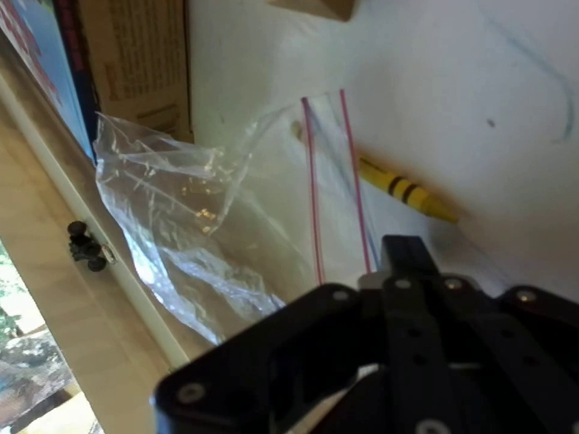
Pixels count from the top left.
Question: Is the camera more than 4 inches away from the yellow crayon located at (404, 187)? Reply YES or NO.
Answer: YES.

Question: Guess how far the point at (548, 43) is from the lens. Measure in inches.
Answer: Around 4.0 inches.

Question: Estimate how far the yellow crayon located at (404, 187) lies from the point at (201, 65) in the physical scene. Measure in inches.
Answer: Roughly 5.9 inches.

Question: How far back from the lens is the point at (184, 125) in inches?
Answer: Roughly 11.5 inches from the viewpoint.

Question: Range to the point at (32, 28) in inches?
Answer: 9.7 inches or so.

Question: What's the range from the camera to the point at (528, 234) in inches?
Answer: It's about 5.1 inches away.

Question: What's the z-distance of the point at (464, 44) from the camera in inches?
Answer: Somewhere near 4.7 inches.

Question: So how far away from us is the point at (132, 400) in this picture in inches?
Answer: The depth is 13.1 inches.

